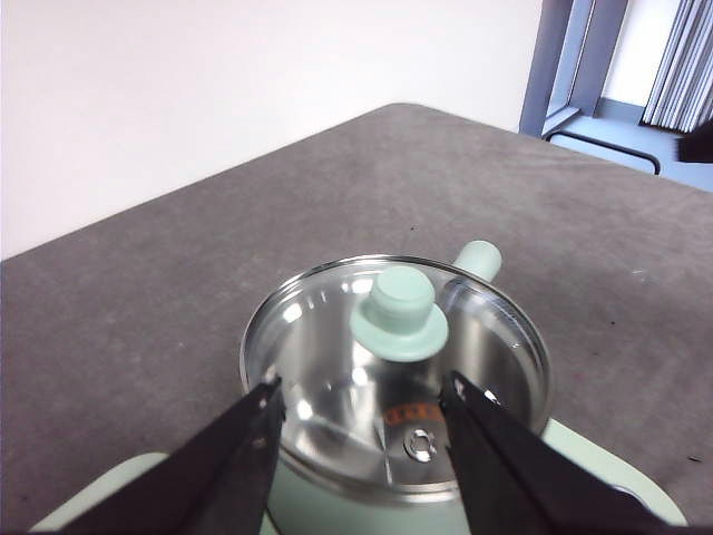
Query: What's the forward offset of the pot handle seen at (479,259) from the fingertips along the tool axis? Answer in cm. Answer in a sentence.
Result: The approach depth from the fingertips to the pot handle seen at (479,259) is about 24.4cm.
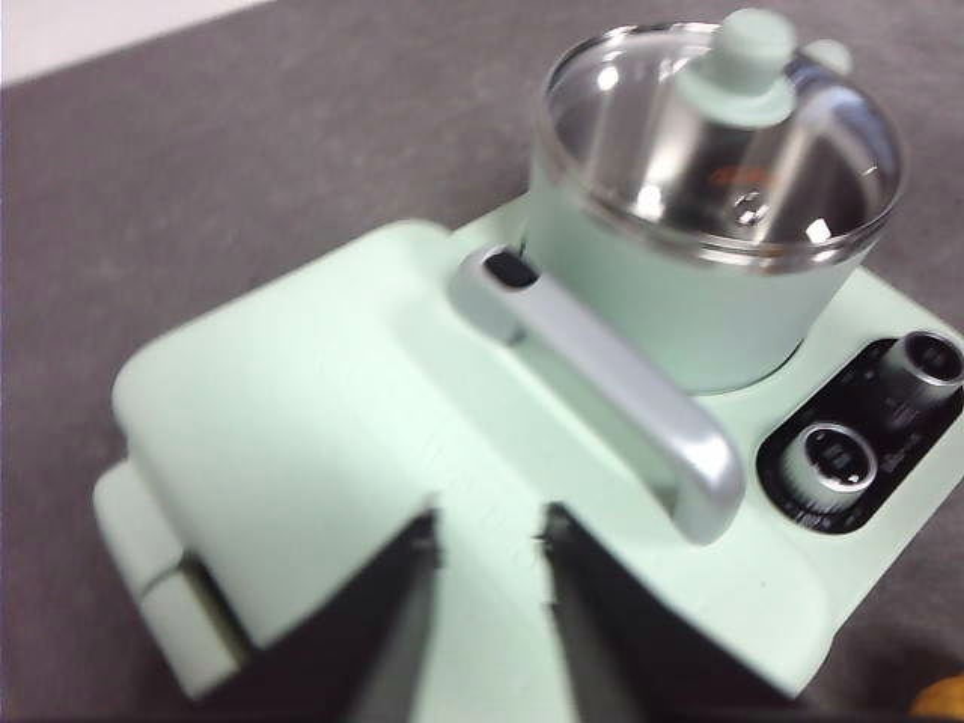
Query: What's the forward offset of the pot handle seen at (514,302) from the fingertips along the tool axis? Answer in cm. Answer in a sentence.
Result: The approach depth from the fingertips to the pot handle seen at (514,302) is about 14.6cm.
